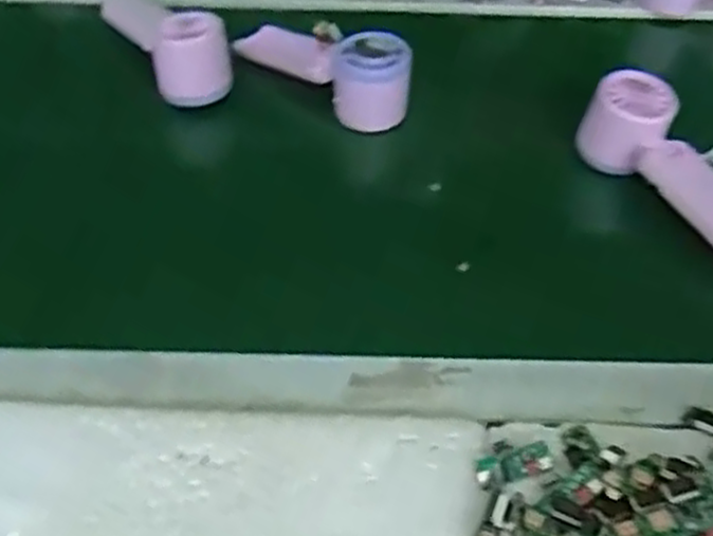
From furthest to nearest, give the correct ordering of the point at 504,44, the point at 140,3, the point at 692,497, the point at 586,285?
the point at 504,44, the point at 140,3, the point at 586,285, the point at 692,497

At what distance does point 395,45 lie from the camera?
58.7cm

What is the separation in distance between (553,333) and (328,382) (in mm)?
248

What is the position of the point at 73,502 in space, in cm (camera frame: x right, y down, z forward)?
(-13.5, 11.2, 38.3)

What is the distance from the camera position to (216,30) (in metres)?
0.591

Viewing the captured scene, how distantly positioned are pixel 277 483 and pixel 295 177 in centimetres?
32.2

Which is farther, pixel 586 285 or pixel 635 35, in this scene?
pixel 635 35

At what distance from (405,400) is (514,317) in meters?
0.220

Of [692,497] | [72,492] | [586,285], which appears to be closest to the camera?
[692,497]

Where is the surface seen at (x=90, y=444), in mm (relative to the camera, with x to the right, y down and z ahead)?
(-134, 89, 404)

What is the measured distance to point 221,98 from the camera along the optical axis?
0.631 metres

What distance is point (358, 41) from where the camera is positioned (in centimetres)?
59.8

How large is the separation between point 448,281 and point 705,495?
0.325m

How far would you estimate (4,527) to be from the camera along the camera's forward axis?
0.373m

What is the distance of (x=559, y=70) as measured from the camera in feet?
3.156

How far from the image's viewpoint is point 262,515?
378mm

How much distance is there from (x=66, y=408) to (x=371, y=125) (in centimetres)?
30.8

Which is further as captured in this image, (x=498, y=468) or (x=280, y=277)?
(x=280, y=277)

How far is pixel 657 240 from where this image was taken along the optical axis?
592 millimetres

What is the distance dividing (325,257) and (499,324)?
0.501ft

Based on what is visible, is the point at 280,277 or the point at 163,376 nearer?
the point at 163,376

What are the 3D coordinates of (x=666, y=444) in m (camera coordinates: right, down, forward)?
(0.158, 0.090, 0.411)

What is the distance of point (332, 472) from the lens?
395 mm
